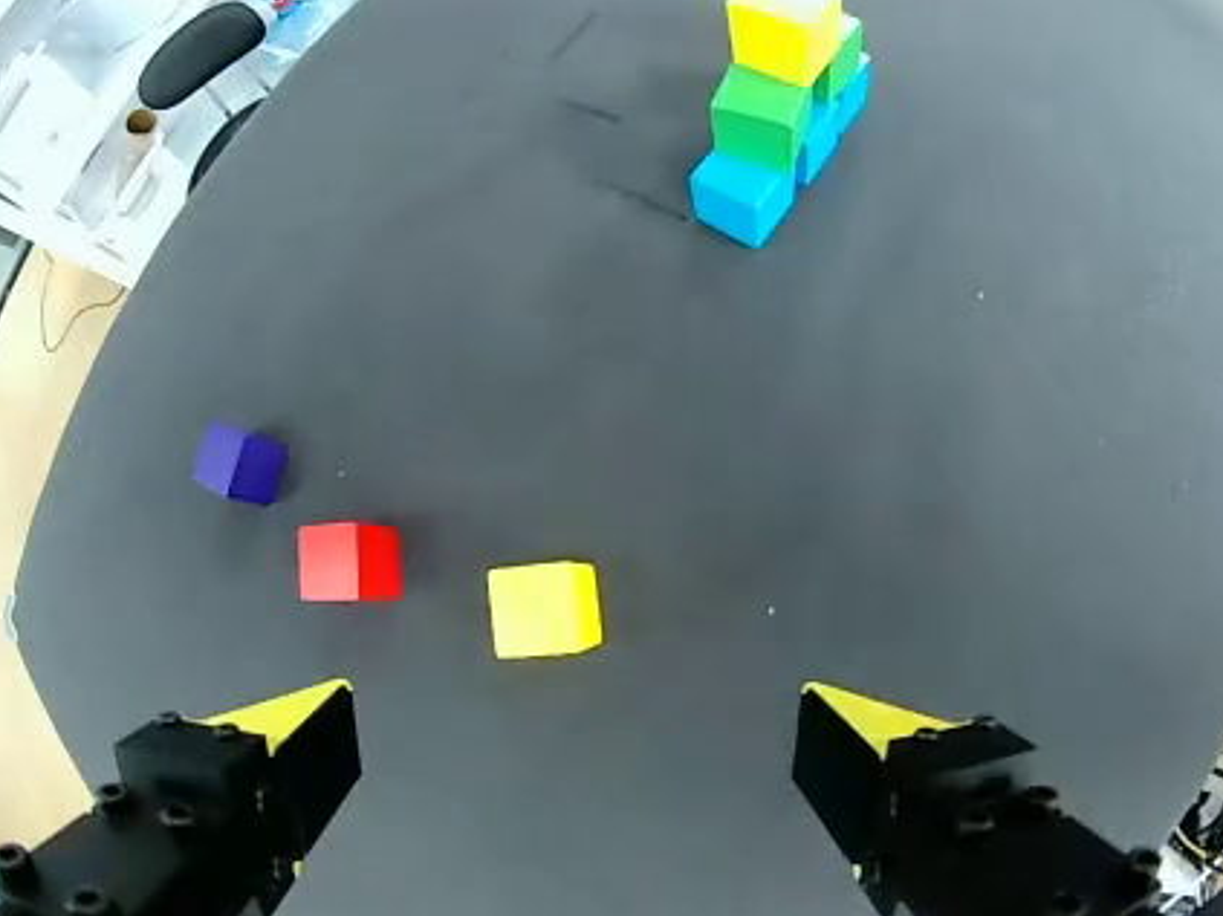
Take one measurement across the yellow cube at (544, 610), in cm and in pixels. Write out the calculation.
Physical size: about 3.0 cm
Endpoints: (541, 563), (548, 655)
Size in the image = sqrt((548 - 541)^2 + (655 - 563)^2) = 92 px
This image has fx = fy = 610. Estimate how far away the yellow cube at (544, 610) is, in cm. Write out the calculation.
Distance from the camera = focal length * physical size / size in the image = 610 * 3.0 / 92 = 19.9 cm
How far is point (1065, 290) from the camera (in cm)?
18.5
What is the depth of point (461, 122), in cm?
28.0
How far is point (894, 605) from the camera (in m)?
0.189
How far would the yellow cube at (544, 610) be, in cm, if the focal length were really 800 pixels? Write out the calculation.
Distance from the camera = focal length * physical size / size in the image = 800 * 3.0 / 92 = 26.1 cm
